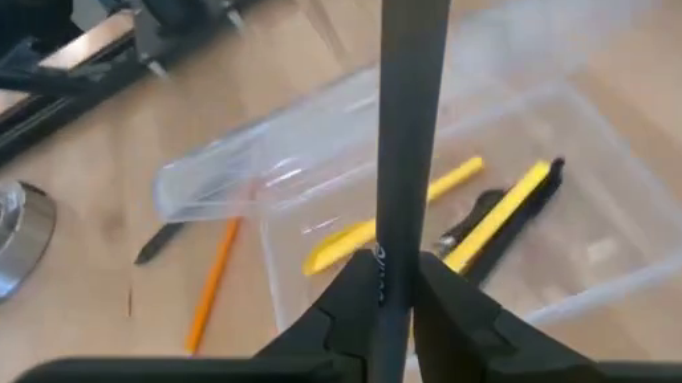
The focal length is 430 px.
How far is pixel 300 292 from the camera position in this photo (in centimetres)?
29.6

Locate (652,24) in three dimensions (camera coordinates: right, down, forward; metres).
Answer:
(0.224, -0.120, 0.304)

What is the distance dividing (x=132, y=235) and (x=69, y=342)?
0.099 m

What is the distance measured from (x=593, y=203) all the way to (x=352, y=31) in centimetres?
27.8

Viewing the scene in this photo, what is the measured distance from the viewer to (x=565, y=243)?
0.246 metres

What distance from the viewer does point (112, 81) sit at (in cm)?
52.9

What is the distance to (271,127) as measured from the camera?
15.59 inches

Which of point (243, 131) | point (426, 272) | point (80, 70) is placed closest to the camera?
point (426, 272)

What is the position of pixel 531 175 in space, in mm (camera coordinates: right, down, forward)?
(117, -10, 261)

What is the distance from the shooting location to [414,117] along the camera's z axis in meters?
0.079

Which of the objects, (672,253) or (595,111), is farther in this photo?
(595,111)

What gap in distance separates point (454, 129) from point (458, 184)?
5.0cm

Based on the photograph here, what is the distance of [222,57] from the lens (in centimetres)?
49.0

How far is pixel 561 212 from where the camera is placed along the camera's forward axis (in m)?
0.256

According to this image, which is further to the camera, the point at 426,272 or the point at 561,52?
the point at 561,52

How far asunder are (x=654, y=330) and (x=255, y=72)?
398 millimetres

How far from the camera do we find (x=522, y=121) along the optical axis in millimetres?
302

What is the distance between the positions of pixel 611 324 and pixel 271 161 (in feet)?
0.892

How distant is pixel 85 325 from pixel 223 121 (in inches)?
8.50

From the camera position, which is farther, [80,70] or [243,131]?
[80,70]

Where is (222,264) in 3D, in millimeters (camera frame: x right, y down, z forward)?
(-91, 56, 332)

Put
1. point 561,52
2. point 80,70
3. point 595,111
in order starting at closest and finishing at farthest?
point 595,111
point 561,52
point 80,70

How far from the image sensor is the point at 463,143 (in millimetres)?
310
